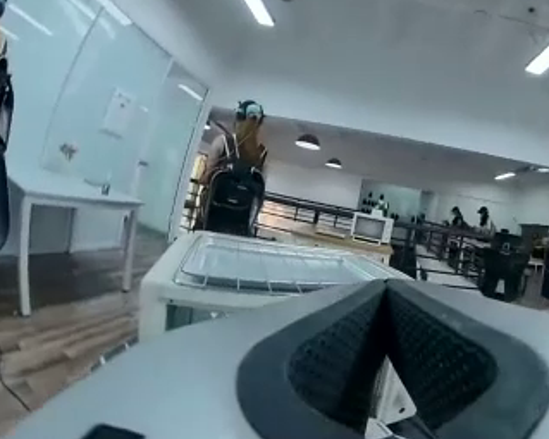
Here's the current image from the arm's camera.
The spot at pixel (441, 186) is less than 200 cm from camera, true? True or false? false
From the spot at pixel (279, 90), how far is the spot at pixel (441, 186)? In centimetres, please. About 315.2 cm, straight-line.
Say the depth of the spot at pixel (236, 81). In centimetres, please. About 382.8 cm from the camera.
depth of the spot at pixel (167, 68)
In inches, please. Looks like 119.1 in.
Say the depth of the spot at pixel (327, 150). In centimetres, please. Roughly 464.7 cm from the viewpoint.
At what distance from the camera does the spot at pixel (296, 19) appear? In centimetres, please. Depth: 313.1 cm.
